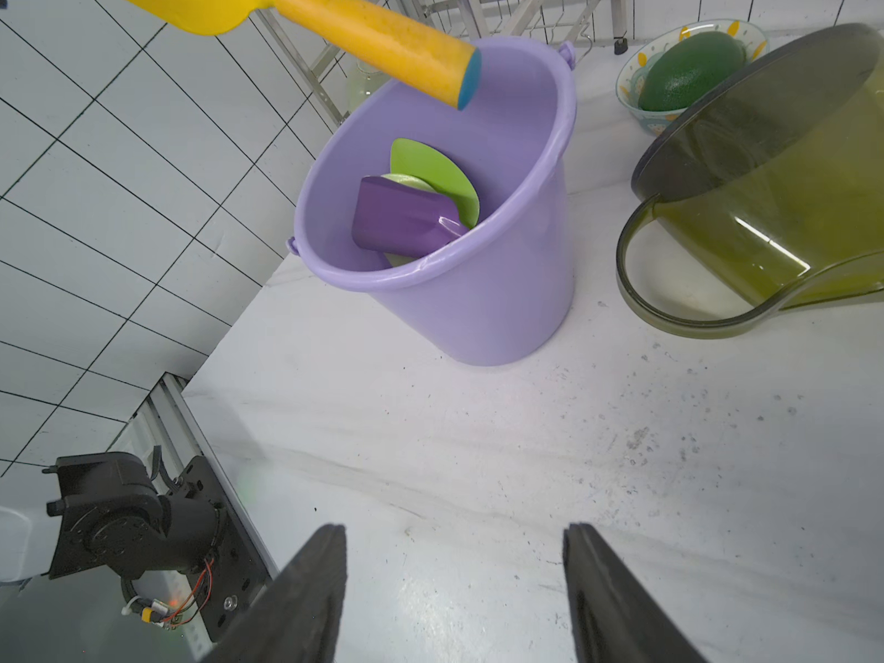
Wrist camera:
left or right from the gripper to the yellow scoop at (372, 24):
Left.
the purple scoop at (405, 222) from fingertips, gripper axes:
4.5 centimetres to the left, 2.3 centimetres up and 26.4 centimetres forward.
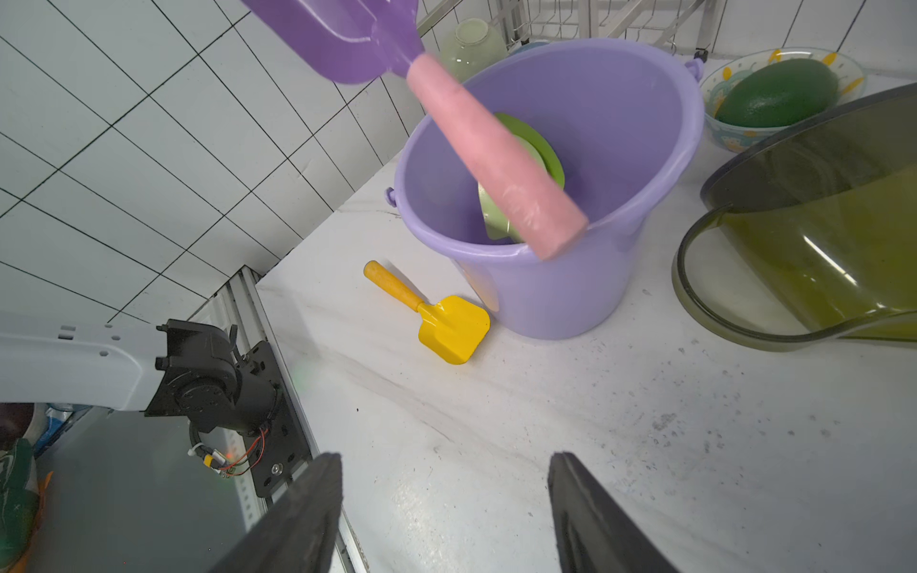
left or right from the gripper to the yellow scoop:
Right.
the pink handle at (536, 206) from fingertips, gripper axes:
4.4 centimetres to the right, 5.0 centimetres up and 9.7 centimetres forward.
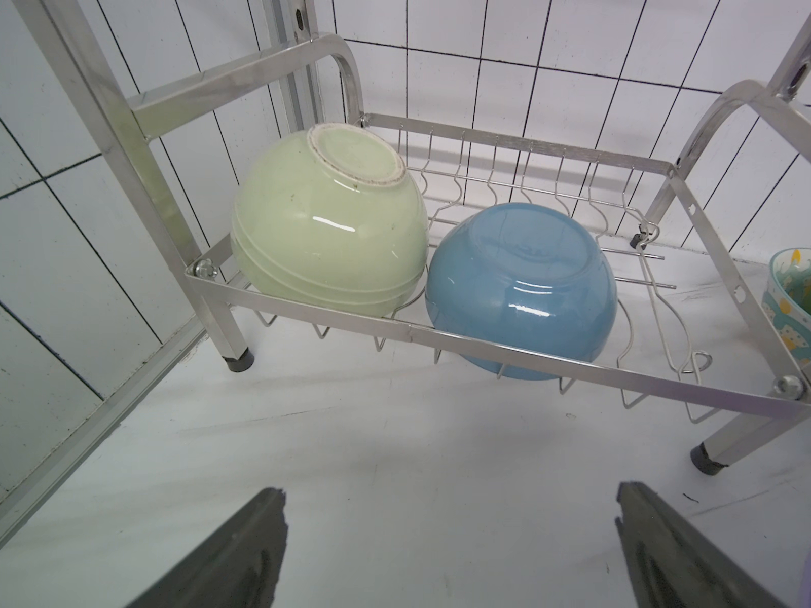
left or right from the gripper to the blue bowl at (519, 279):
Right.
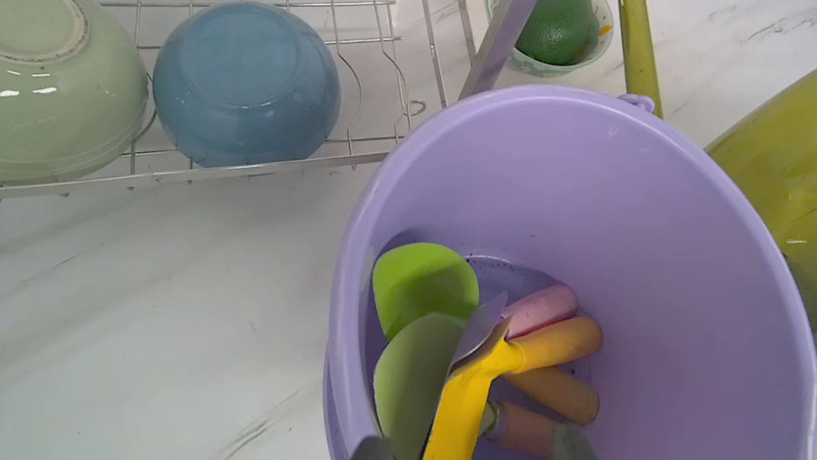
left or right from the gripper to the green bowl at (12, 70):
Left.
